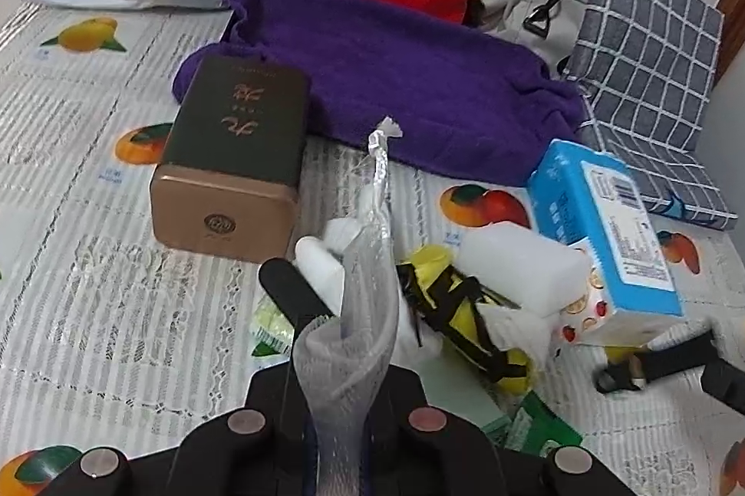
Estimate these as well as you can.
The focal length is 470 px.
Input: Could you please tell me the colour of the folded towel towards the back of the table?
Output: Purple
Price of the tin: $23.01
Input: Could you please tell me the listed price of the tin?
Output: $23.01
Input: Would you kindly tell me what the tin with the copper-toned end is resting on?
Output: The tin is resting on the table covered with a fruit-patterned cloth.
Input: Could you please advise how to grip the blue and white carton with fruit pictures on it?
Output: Gently, by its sides, without crushing it
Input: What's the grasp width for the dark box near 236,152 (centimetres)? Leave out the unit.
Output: 7.6
